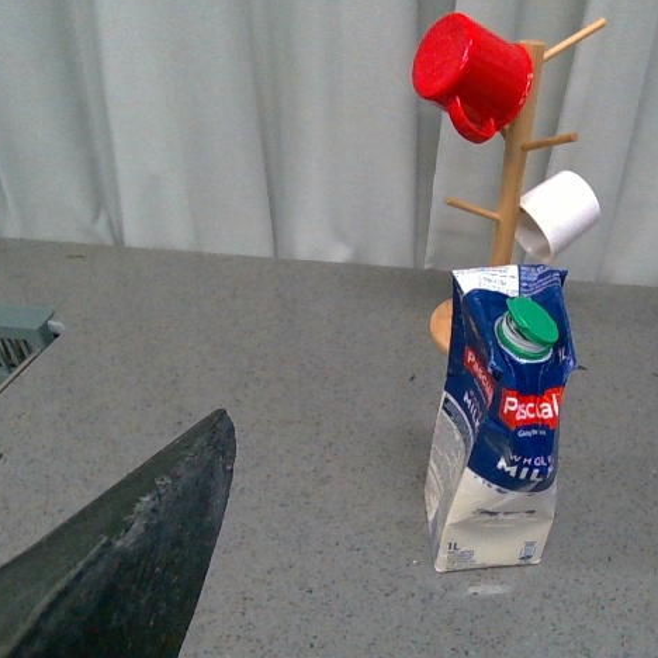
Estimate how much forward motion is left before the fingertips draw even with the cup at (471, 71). 36.9 cm
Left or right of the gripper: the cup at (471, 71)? Right
